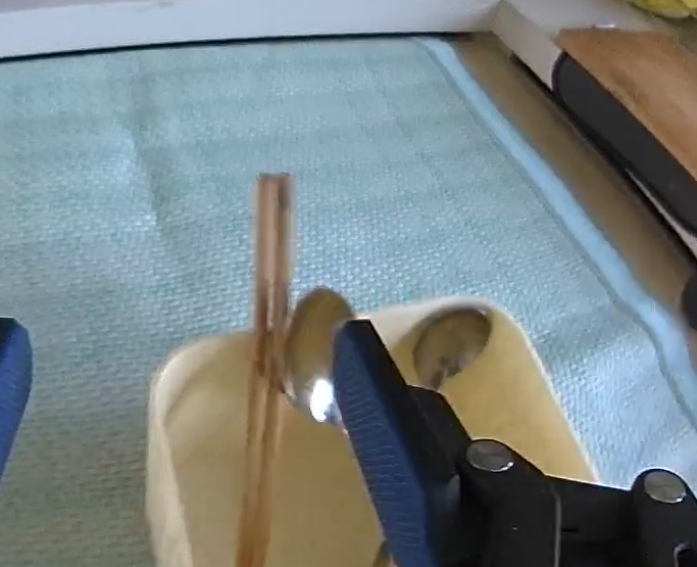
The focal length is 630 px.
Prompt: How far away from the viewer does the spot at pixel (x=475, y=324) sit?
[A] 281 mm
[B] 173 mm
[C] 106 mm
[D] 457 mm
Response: [A]

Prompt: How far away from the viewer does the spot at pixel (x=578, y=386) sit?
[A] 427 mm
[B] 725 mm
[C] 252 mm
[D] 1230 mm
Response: [A]

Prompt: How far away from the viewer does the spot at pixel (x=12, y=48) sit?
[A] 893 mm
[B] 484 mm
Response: [B]

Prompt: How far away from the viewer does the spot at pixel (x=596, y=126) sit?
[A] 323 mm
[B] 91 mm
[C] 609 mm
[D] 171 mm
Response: [C]

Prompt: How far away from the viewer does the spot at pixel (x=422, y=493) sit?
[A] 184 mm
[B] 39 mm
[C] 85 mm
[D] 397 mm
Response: [C]

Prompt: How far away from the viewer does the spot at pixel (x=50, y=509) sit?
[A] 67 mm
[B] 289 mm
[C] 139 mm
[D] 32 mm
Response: [B]

